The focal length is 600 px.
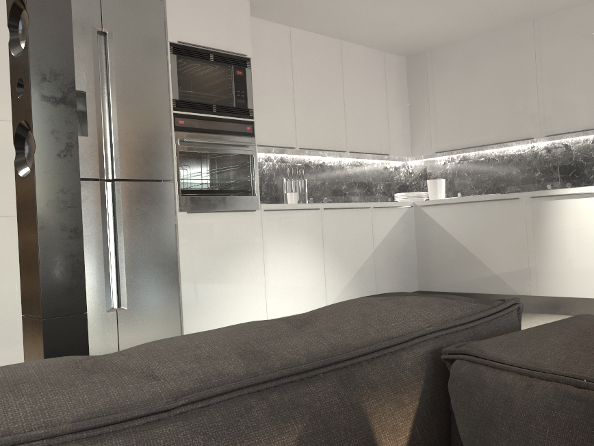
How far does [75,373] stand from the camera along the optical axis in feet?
1.93

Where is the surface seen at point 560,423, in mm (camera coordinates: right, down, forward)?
(237, 180, 528)

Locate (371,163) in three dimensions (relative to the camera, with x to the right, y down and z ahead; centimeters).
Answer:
(77, -61, 617)

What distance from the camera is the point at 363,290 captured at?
5135 millimetres

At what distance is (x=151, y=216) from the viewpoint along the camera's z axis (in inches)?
152

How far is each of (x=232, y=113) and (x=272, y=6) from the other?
3.09 feet

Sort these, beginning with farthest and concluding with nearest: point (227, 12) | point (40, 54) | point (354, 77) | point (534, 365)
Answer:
point (354, 77)
point (227, 12)
point (40, 54)
point (534, 365)

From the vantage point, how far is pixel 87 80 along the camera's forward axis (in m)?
3.62

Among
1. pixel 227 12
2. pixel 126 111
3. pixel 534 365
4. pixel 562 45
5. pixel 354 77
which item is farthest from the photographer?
pixel 354 77

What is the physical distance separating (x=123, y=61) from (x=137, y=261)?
123cm

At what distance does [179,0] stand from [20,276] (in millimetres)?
3398

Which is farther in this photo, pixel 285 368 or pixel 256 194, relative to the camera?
pixel 256 194

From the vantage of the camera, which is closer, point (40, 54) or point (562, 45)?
point (40, 54)

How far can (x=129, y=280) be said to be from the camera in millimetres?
3741

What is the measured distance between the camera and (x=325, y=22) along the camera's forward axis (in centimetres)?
497

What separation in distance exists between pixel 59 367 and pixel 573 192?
458 centimetres

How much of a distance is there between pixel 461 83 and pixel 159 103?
119 inches

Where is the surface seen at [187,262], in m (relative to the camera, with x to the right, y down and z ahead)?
(-0.72, 0.26, 4.01)

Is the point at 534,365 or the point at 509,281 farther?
the point at 509,281

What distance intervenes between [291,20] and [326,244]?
184cm

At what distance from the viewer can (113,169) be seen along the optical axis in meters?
3.73

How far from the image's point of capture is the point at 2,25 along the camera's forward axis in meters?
3.33

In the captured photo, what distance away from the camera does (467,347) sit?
67 centimetres
